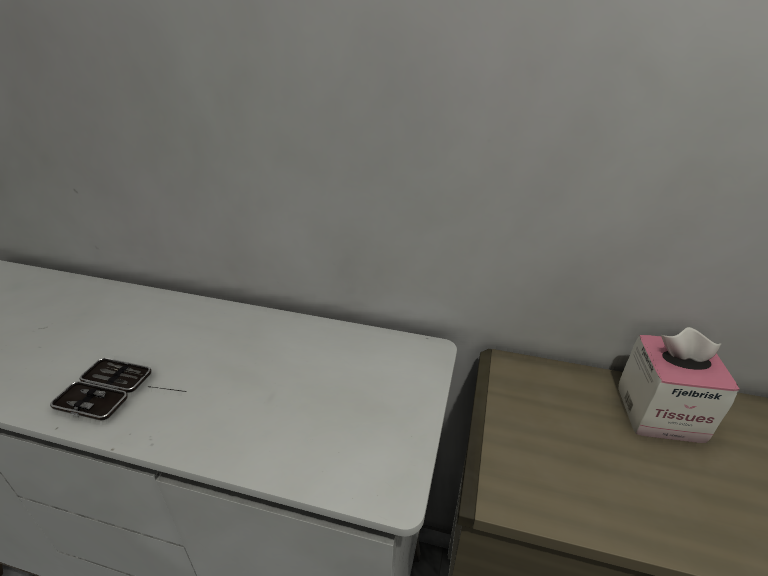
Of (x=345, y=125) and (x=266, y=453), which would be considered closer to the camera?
(x=266, y=453)

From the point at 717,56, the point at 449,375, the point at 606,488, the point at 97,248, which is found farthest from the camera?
the point at 97,248

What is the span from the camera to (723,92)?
2.011ft

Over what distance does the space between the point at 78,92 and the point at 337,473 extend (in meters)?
0.84

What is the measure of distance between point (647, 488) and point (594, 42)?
2.097 ft

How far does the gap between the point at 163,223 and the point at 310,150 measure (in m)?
0.40

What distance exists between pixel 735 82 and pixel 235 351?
2.905ft

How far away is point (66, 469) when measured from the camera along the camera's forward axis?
77.3cm

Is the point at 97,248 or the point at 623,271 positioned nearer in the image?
the point at 623,271

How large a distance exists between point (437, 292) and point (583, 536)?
460 mm

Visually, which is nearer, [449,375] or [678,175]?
[678,175]

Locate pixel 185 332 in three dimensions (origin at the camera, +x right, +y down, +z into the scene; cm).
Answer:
(-39.9, 8.9, 92.4)

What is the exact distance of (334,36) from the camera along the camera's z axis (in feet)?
2.29

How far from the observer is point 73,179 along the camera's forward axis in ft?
3.23

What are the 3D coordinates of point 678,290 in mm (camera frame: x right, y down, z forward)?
(496, 4, 774)

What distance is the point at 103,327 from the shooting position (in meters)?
0.93

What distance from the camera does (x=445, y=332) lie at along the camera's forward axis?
3.112 feet

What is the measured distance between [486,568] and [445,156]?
65.4 centimetres

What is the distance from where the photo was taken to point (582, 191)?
728 mm

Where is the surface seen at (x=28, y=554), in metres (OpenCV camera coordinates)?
(-0.834, 0.625, 1.080)

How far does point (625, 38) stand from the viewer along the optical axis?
60.9cm

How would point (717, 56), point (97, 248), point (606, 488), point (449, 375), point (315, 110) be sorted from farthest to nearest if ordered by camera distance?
point (97, 248), point (449, 375), point (315, 110), point (606, 488), point (717, 56)

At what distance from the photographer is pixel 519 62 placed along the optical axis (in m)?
0.66
